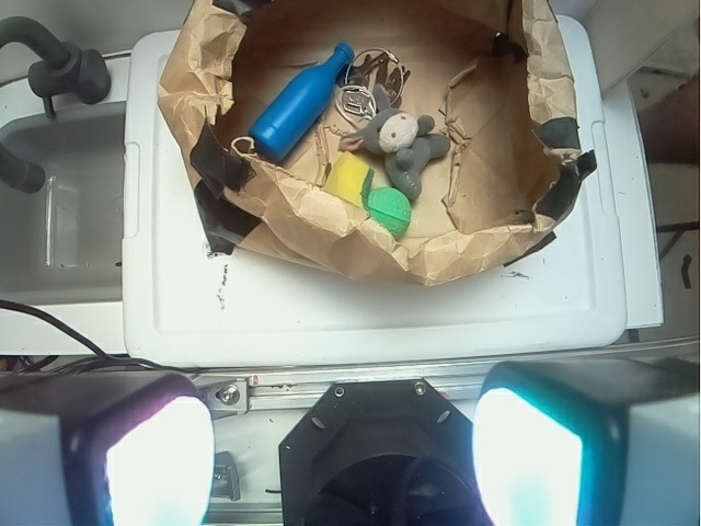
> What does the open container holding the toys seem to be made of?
Crumpled brown paper
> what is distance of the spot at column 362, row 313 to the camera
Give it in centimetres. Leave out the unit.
30.9
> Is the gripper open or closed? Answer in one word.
Open
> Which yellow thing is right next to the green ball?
The yellow sponge
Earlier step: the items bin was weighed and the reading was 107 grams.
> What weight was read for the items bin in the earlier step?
107 grams
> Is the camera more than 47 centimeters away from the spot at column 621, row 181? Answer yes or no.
no
